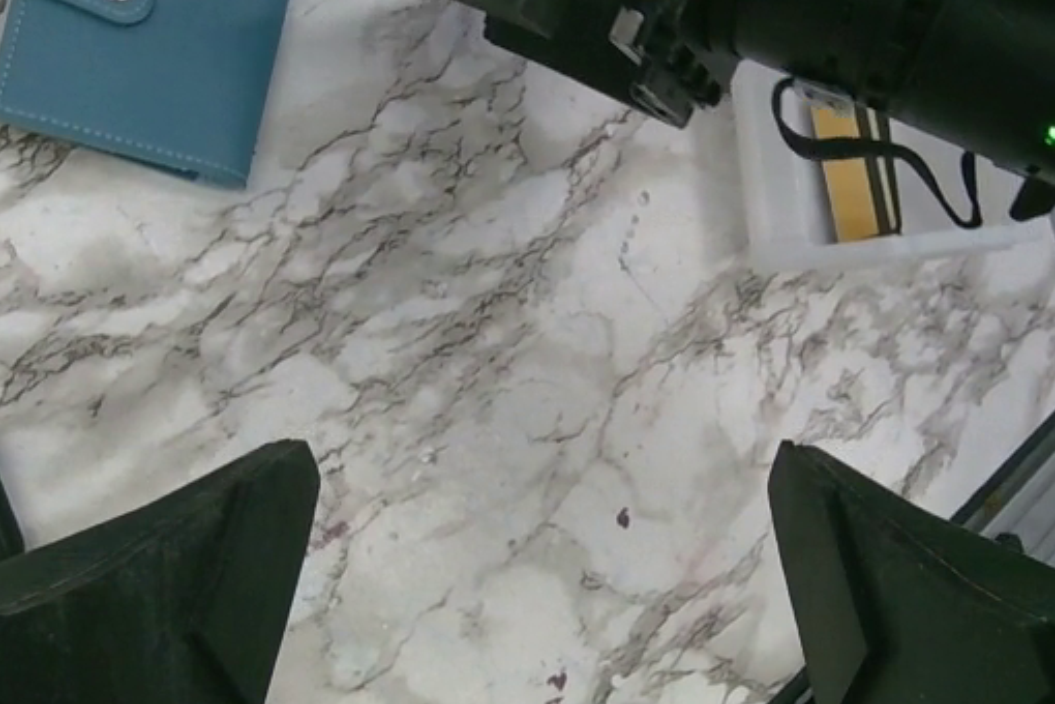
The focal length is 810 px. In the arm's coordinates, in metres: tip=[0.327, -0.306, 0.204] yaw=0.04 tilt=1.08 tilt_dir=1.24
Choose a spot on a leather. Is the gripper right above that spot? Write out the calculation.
Leather: pixel (154, 79)
Spot straight below the gripper: (286, 449)
Error right in the picture ≈ -0.053 m
Error up in the picture ≈ 0.123 m
Picture right, in the arm's axes = (cos(yaw), sin(yaw)) = (cos(0.04), sin(0.04)) = (0.999, 0.040)
Picture up, in the arm's axes = (-sin(yaw), cos(yaw)) = (-0.040, 0.999)
Move = error right × picture right + error up × picture up = -0.053 × (0.999, 0.040) + 0.123 × (-0.040, 0.999) = (-0.058, 0.121) m
New position = tip + move = (0.327, -0.306) + (-0.058, 0.121) = (0.269, -0.185) m
Length of the move = √((-0.058)² + 0.121²) = 0.134 m
Lined up (within 0.02 m)? 0.134 ≥ 0.02, so no
